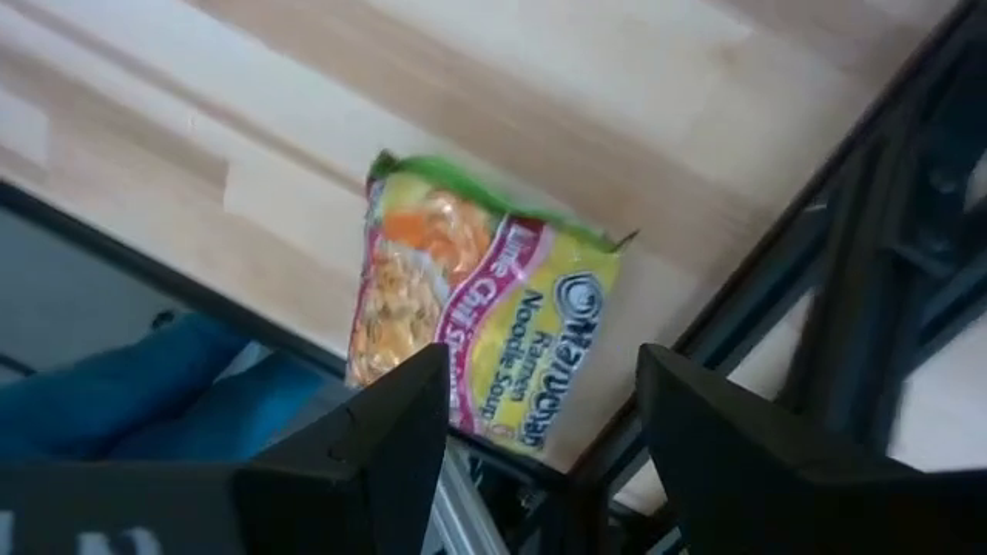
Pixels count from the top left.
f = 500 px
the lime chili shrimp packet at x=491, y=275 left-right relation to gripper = left
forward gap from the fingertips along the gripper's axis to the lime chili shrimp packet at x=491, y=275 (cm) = 9
